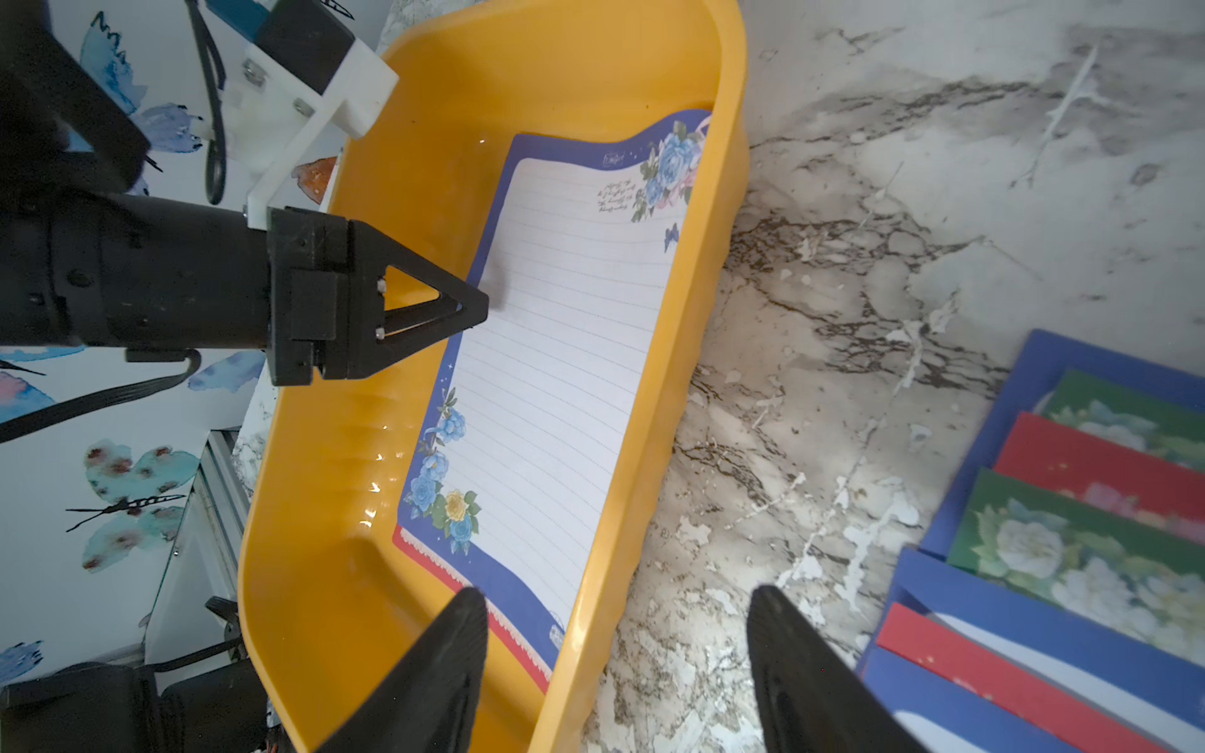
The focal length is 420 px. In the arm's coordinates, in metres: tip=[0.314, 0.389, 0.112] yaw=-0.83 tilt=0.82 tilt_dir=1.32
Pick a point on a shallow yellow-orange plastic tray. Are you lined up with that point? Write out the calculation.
Shallow yellow-orange plastic tray: at (571, 69)
Spot straight below the gripper: (730, 543)
Gap right in the image ≈ -0.053 m
Gap up in the image ≈ 0.209 m
Image right, in the arm's axes = (cos(yaw), sin(yaw)) = (cos(-0.83), sin(-0.83)) = (0.675, -0.738)
Image up, in the arm's axes = (-sin(yaw), cos(yaw)) = (0.738, 0.675)
Move = gap right * image right + gap up * image up = -0.053 * (0.675, -0.738) + 0.209 * (0.738, 0.675) = (0.118, 0.180) m
New position = tip + move = (0.314, 0.389) + (0.118, 0.180) = (0.432, 0.569) m
Length of the move = sqrt(0.118^2 + 0.180^2) = 0.215 m
Lined up (within 0.02 m)? 0.215 >= 0.02, so no
